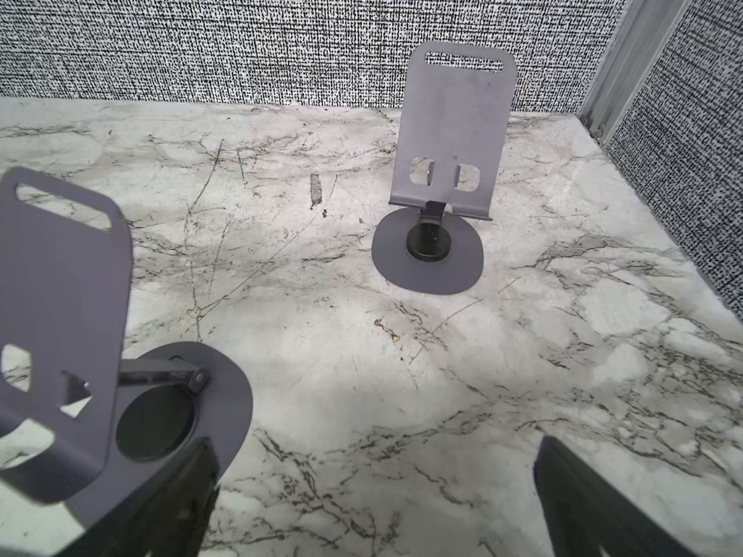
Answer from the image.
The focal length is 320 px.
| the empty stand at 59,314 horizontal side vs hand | left |
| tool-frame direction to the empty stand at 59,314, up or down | up |
